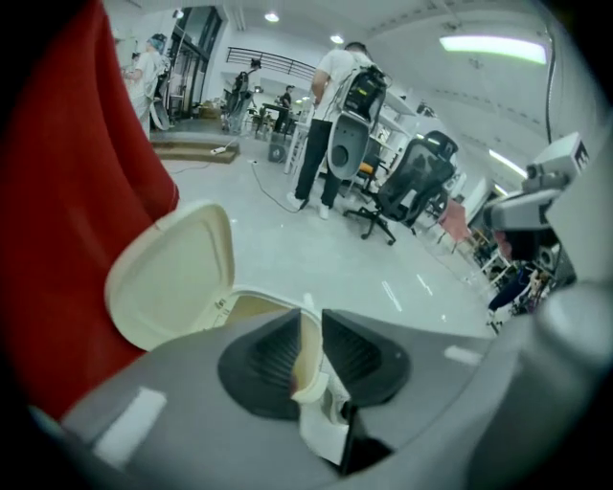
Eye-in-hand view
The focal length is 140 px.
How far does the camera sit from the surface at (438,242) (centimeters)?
235.0 centimeters
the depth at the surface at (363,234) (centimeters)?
140.3 centimeters
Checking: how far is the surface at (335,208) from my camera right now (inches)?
67.8 inches
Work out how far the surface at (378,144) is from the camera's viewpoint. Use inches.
81.6 inches
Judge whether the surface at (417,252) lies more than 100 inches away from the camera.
Nope
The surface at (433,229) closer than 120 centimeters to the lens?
Nope
